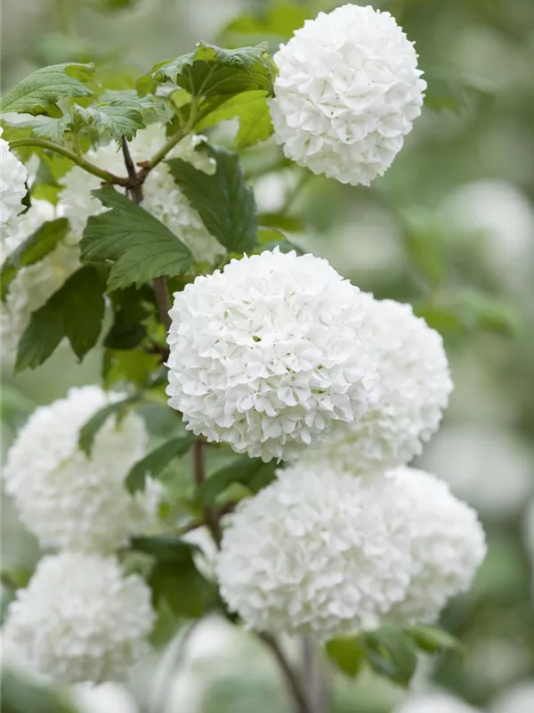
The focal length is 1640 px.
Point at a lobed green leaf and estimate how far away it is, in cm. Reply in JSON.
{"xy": [132, 242], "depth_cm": 59.4}
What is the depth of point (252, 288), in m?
0.55
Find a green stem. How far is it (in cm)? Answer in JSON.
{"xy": [73, 159], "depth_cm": 59.4}
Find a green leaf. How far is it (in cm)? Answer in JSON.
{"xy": [218, 70], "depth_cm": 58.3}
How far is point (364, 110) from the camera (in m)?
0.57
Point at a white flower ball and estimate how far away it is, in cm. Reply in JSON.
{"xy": [269, 354], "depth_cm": 54.1}
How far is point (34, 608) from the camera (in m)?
0.71
